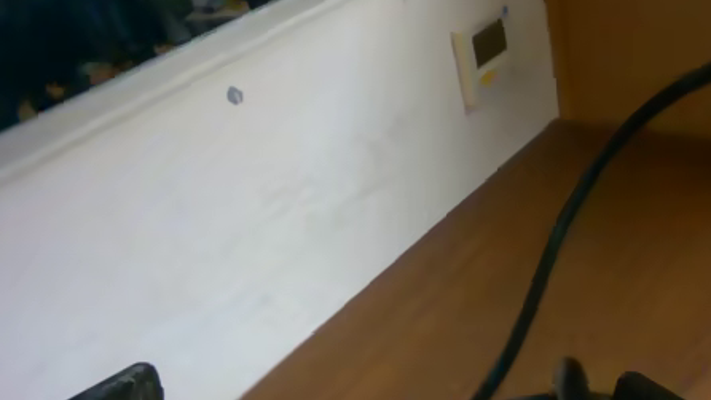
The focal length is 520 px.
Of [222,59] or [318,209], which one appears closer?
[222,59]

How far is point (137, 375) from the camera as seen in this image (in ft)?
0.292

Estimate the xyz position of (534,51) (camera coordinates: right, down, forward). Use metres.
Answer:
(0.312, -0.257, 0.882)

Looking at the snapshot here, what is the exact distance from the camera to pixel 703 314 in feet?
1.727

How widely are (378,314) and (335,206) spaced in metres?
0.159

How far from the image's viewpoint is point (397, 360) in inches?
24.61

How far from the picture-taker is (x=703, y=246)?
60.3 cm

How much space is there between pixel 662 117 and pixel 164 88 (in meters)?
0.755

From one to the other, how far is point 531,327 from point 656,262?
0.179 metres

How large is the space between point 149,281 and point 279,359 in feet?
0.702

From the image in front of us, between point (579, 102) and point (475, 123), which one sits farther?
point (579, 102)

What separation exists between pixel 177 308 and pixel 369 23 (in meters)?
0.413

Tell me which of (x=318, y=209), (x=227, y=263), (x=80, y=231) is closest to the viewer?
(x=80, y=231)

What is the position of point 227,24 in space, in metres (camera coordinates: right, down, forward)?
(-0.144, -0.199, 0.607)

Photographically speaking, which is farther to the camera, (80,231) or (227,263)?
(227,263)

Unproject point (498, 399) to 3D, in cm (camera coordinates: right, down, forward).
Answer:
(15.2, 21.2, 53.3)

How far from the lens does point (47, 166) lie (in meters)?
0.484

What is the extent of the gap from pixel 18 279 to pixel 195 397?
24.0 centimetres

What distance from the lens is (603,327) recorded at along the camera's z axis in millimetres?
558

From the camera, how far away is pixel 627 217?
27.13 inches

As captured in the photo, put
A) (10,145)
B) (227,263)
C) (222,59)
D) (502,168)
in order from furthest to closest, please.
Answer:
(502,168) > (227,263) > (222,59) > (10,145)

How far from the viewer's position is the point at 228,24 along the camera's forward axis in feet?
1.990

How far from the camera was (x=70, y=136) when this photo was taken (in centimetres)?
49.3
